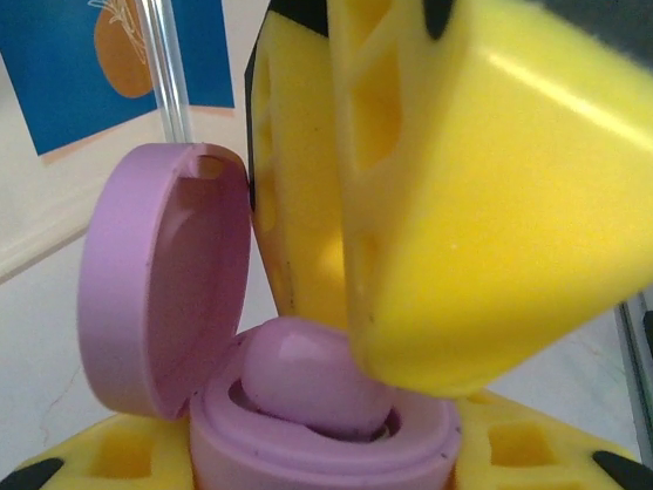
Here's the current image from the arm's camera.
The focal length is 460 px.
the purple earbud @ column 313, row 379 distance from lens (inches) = 2.3
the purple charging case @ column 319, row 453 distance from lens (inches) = 2.0
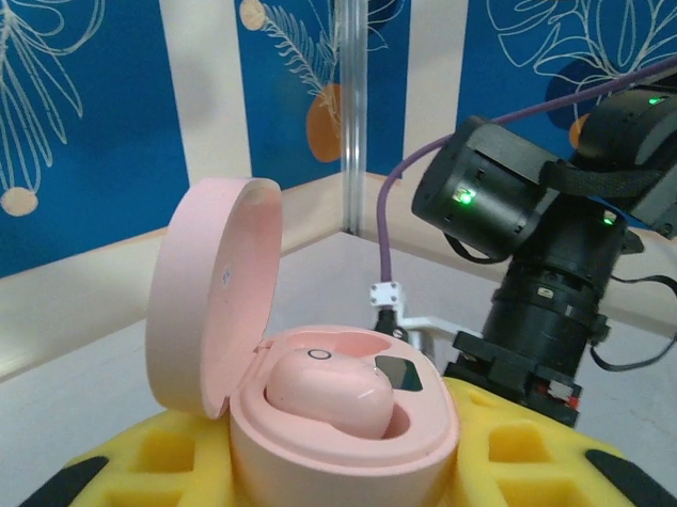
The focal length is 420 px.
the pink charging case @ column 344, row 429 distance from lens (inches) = 2.5
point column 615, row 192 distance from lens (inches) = 8.5
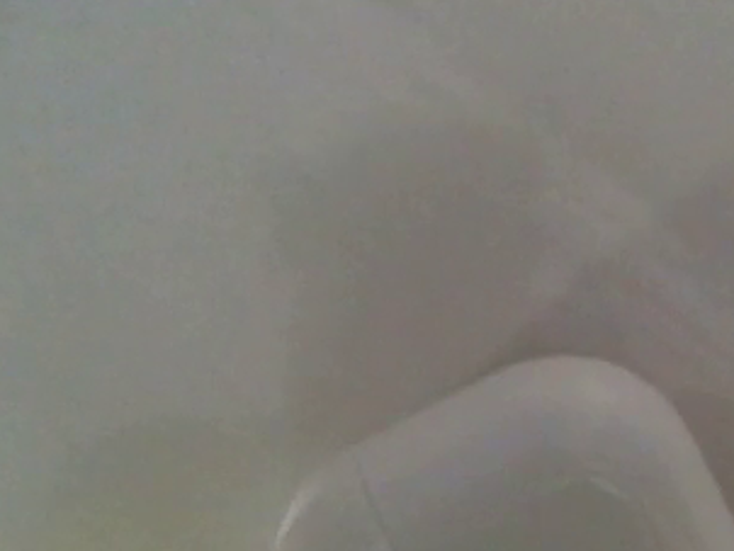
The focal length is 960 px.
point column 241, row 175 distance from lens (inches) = 4.1
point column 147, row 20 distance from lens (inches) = 4.1
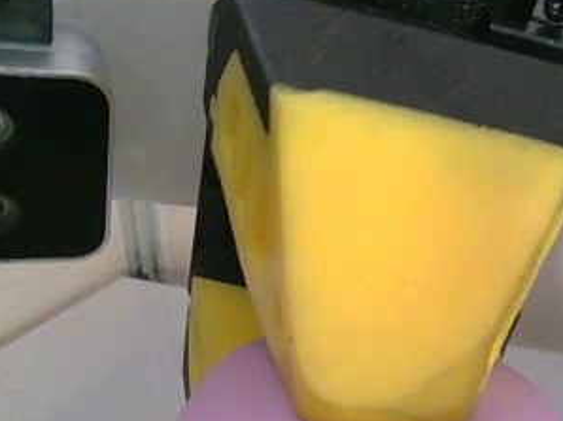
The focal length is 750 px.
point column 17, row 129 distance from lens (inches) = 5.4
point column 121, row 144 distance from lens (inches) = 6.2
